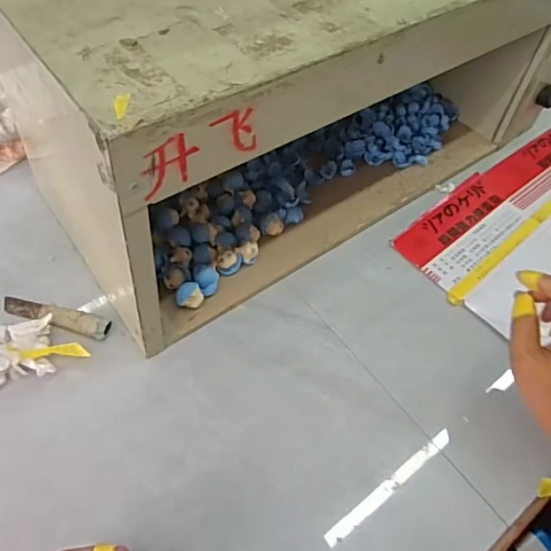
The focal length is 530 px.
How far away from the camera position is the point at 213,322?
556 mm

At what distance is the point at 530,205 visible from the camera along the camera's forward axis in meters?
0.683

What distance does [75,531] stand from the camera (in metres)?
0.454

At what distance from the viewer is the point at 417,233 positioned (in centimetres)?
65.1

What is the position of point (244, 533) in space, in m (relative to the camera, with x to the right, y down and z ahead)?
(-0.025, 0.203, 0.457)

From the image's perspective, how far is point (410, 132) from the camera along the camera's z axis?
72.7 centimetres

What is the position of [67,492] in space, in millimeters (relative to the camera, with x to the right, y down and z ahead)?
(-174, 177, 467)

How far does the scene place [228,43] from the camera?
38.2 cm

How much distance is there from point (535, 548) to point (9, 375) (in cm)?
67.1

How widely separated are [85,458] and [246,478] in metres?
0.140

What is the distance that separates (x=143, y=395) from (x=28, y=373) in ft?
0.357

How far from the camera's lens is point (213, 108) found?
34.8 cm

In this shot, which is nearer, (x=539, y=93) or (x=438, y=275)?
(x=438, y=275)

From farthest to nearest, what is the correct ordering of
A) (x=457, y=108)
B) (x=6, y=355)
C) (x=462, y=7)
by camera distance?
(x=457, y=108) > (x=6, y=355) > (x=462, y=7)

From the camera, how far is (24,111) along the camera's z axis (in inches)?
22.67

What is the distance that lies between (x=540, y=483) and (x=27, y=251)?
1.840 feet

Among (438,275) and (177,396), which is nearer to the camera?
(177,396)

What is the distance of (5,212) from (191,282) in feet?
0.852

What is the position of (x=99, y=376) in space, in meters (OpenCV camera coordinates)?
(-0.168, 0.091, 0.519)

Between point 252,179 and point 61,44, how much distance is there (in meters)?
0.305

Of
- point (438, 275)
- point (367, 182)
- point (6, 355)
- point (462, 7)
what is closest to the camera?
point (462, 7)

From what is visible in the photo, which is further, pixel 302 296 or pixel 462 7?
pixel 302 296

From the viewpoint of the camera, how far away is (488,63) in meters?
0.698
